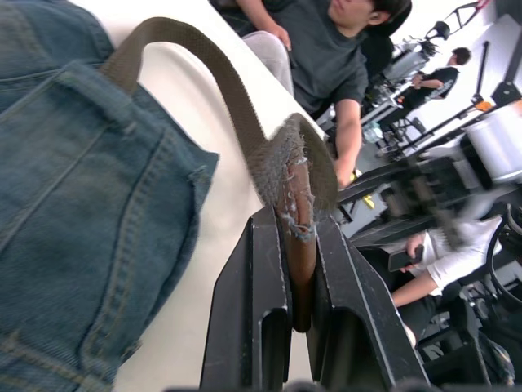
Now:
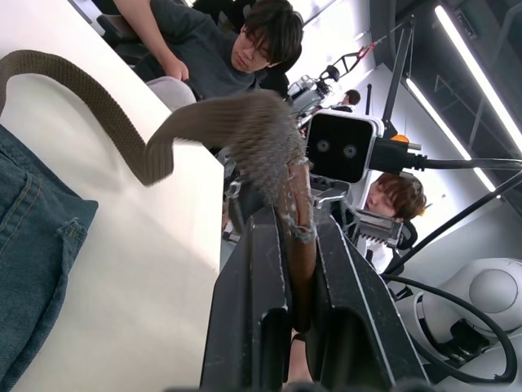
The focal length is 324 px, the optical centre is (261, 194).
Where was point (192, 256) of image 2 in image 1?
hidden
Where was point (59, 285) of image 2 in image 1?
[192, 224]
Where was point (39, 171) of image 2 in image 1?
[172, 126]
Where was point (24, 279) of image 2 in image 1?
[166, 216]
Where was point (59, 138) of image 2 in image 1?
[184, 96]
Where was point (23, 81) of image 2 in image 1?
[155, 44]
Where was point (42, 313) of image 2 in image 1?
[181, 247]
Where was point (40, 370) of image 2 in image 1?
[182, 295]
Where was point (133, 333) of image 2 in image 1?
hidden
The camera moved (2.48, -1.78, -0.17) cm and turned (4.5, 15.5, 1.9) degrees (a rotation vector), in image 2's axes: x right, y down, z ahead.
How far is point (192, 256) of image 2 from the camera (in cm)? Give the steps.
In image 1: hidden, so can't triangulate
Depth by eye ≈ 36.7 cm
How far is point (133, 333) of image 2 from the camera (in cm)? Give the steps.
In image 1: hidden, so can't triangulate
Depth by eye ≈ 23.9 cm
